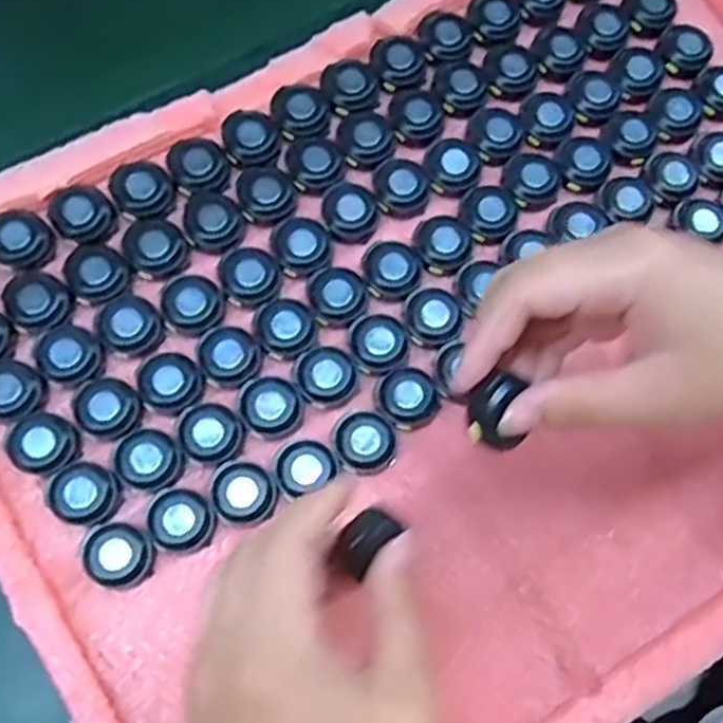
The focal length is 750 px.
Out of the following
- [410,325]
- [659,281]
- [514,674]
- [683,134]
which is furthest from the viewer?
[683,134]

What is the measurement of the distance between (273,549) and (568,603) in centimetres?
17.6

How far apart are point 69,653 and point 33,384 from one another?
0.409 feet

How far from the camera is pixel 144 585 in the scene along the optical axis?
1.127 ft

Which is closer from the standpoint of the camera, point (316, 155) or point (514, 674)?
point (514, 674)

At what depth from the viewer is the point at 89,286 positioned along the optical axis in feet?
1.248

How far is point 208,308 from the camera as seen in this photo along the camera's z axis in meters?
0.376

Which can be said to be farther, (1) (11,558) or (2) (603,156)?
(2) (603,156)

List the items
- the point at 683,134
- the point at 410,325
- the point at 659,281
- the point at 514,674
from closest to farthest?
the point at 659,281, the point at 514,674, the point at 410,325, the point at 683,134

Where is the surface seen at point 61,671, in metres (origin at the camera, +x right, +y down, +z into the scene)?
(-0.127, 0.132, 0.319)

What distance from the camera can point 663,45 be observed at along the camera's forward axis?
43.0 cm

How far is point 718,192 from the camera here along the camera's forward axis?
41.0 cm

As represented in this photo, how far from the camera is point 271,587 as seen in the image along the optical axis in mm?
218

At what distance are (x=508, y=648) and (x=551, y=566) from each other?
0.043 meters

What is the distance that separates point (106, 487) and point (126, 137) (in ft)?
0.594

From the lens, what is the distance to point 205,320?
376 mm

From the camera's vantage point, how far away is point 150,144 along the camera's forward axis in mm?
411

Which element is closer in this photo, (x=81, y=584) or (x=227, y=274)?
(x=81, y=584)

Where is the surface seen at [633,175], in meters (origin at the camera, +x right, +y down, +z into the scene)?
(0.148, -0.099, 0.411)

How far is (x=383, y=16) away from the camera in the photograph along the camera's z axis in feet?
1.428

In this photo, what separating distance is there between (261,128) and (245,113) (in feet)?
0.038

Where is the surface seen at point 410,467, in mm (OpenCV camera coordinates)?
(24, 52, 360)

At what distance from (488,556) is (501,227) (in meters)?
0.168
